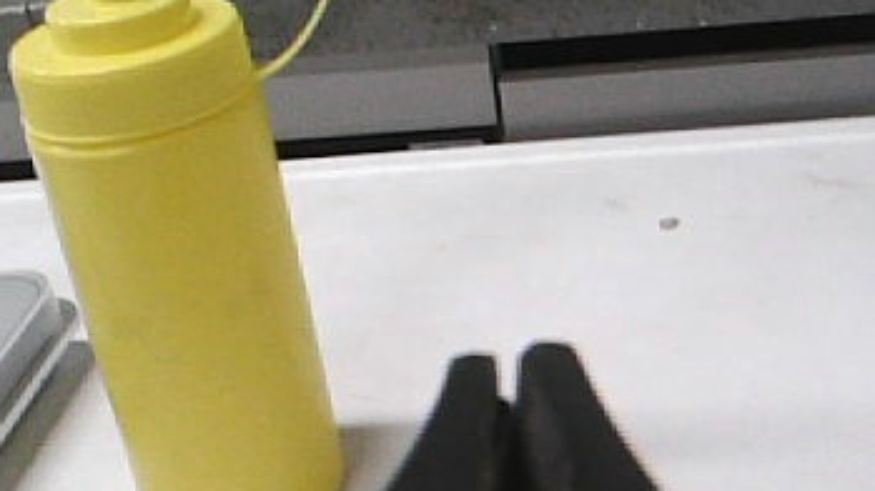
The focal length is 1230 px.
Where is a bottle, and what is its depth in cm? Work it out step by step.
Location: (141, 91)
Endpoints: (65, 253), (281, 186)
Apparent size = sqrt((281 - 65)**2 + (253 - 186)**2) = 226 px
Actual size ~ 6.0 cm
Depth = focal length * actual size / apparent size = 1230 * 6.0 / 226 = 32.7 cm
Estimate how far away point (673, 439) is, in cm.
40.3
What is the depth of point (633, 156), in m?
0.591
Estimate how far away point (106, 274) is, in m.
0.332
